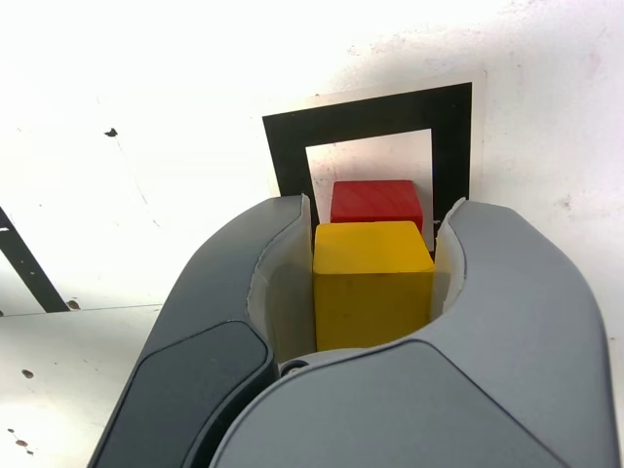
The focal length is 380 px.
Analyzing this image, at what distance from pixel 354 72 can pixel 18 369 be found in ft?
1.132

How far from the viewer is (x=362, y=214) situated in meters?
0.165

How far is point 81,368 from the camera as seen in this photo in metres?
0.300

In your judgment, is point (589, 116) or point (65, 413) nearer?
point (589, 116)

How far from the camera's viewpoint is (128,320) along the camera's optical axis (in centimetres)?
26.7

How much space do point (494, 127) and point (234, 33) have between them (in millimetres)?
127

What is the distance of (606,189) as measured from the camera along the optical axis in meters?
0.188

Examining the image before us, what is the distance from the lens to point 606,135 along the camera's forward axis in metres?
0.175

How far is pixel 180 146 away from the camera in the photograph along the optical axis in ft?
0.646

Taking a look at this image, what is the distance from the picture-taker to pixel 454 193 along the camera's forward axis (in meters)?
0.196

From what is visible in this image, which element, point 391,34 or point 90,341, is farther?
point 90,341

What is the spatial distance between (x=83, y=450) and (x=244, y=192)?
0.338 m

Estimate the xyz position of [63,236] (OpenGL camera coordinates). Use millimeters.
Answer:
(-152, -1, -234)

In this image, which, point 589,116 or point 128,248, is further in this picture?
point 128,248

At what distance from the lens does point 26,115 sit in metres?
0.196

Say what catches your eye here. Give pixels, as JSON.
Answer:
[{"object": "solid yellow matte cube", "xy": [372, 283]}]

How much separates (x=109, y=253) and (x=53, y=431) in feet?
0.782

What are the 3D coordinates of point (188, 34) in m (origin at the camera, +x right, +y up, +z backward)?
(-0.054, 0.090, -0.169)
